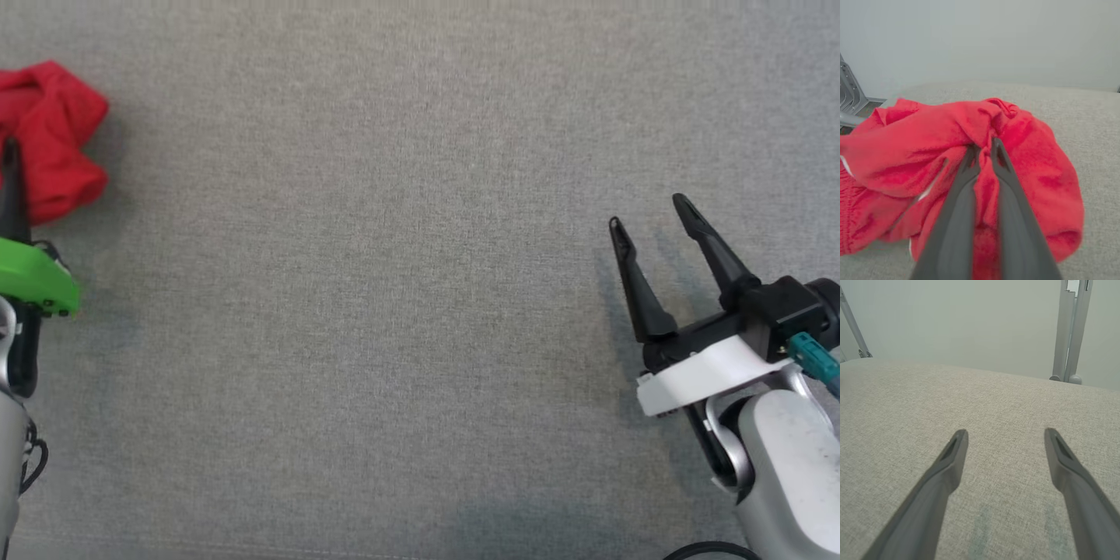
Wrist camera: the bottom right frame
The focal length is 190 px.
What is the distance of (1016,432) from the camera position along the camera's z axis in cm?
19.2

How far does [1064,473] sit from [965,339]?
64.7cm

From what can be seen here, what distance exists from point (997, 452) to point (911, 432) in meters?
0.103

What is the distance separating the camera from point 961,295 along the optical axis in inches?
22.72

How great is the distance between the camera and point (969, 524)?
0.129 meters

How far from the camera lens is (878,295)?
2.446ft

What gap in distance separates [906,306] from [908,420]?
2.095 feet

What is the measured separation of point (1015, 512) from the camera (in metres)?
0.130

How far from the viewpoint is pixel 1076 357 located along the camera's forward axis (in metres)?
0.500

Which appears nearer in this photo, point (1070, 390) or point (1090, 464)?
point (1090, 464)

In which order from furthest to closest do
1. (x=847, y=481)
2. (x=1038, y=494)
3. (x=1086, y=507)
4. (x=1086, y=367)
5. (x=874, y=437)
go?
(x=1086, y=367)
(x=874, y=437)
(x=847, y=481)
(x=1038, y=494)
(x=1086, y=507)

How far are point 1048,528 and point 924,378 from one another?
304 mm

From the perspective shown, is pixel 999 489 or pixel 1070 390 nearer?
pixel 999 489

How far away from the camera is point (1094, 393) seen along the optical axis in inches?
9.56

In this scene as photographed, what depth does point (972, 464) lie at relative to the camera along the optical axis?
16.6 cm

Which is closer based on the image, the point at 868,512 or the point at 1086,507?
the point at 1086,507

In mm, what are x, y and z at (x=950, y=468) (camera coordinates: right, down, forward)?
(-12, 21, 84)

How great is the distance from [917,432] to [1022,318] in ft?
1.516

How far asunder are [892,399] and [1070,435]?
250 mm

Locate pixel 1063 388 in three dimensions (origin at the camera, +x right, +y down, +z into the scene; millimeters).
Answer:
(120, -46, 268)

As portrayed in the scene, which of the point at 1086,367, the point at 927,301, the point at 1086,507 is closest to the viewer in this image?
the point at 1086,507

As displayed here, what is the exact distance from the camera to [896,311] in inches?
29.14

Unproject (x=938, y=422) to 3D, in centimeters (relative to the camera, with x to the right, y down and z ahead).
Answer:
(-4.7, 0.3, 22.6)
